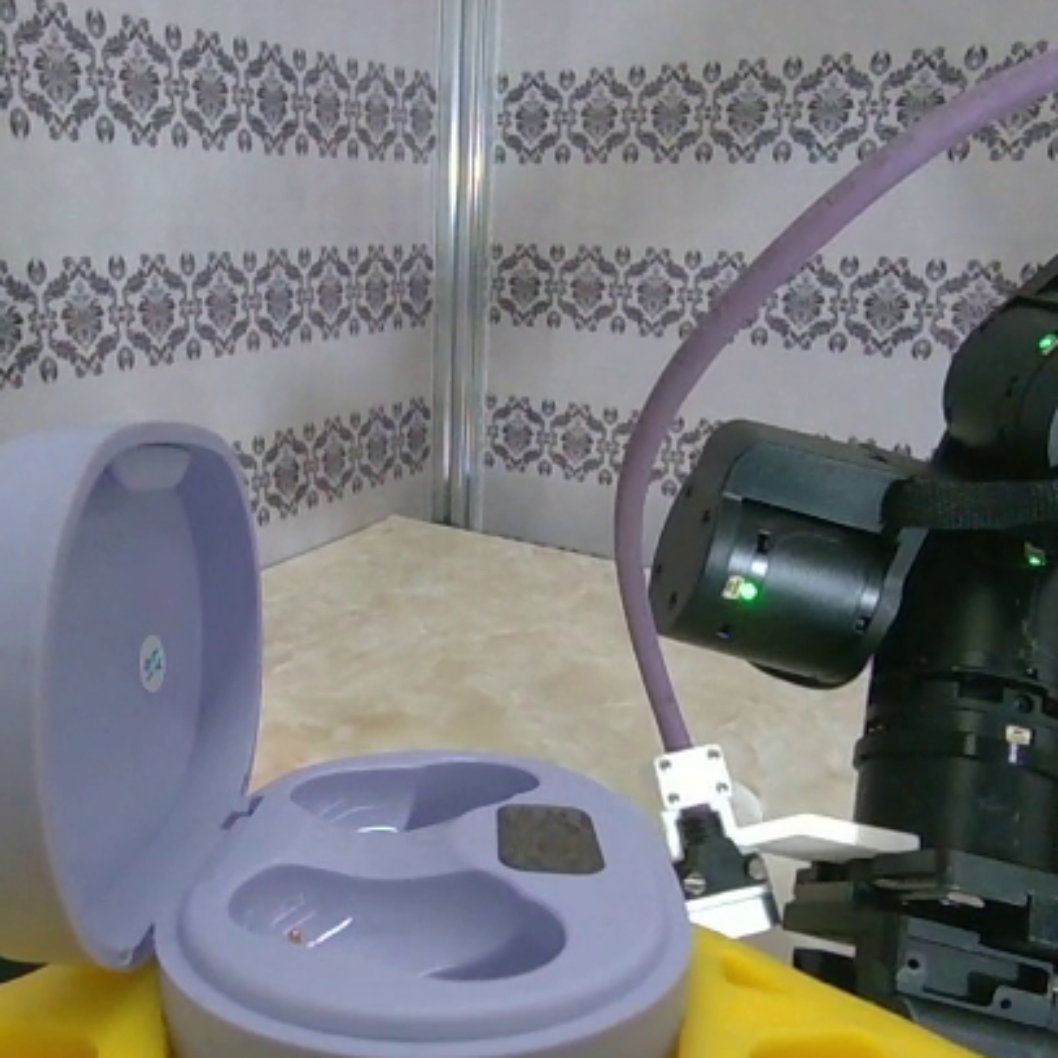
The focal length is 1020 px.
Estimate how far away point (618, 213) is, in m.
0.831
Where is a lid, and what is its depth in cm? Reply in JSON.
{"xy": [86, 646], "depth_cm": 8.4}
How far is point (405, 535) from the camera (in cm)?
88.4
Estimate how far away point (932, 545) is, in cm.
31.2
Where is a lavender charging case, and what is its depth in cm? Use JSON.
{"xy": [421, 952], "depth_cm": 7.8}
